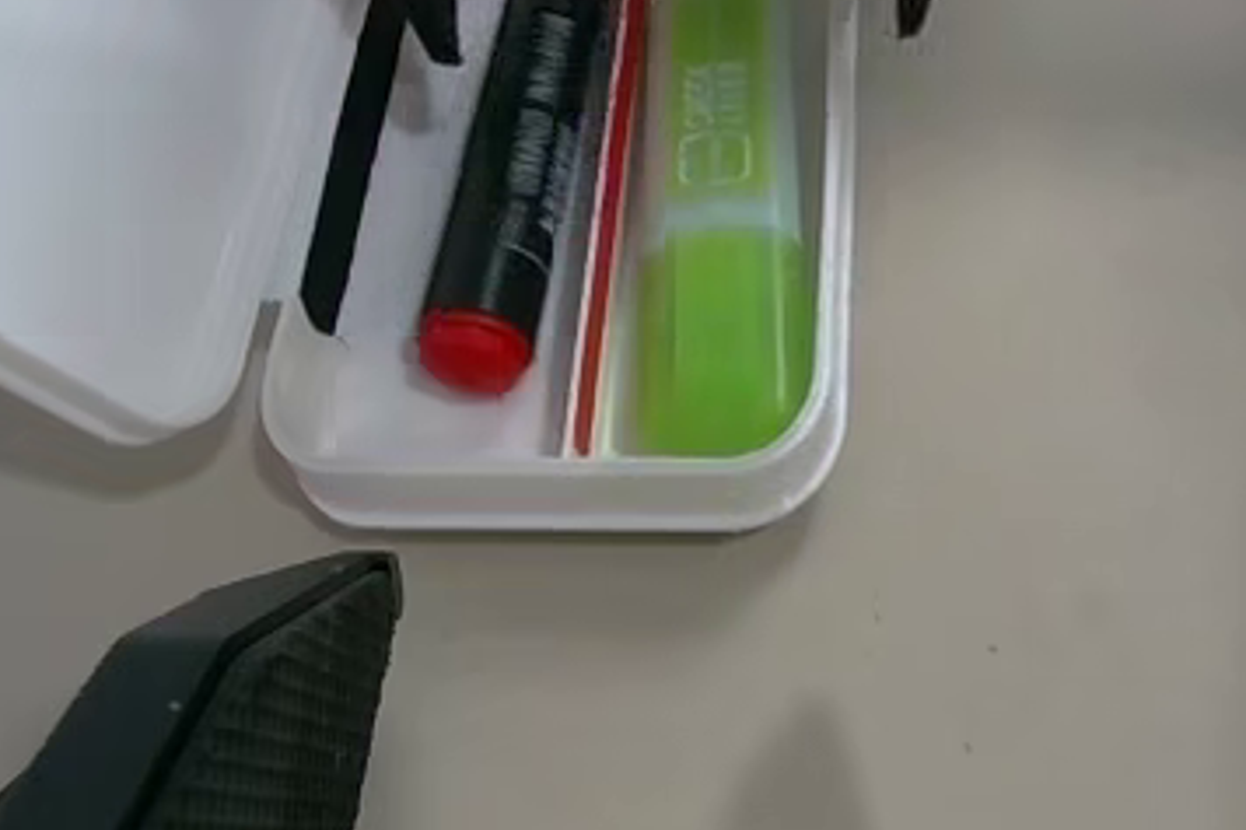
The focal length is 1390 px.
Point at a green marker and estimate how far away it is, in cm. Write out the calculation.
Pixel: (726, 295)
Edges: (652, 187), (796, 187)
Apparent size = 796 - 652 = 144 px
Actual size ~ 2.4 cm
Distance = focal length * actual size / apparent size = 1390 * 2.4 / 144 = 23.2 cm
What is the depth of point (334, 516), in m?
0.217
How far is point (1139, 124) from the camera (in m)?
0.236
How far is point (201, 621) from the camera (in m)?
0.083
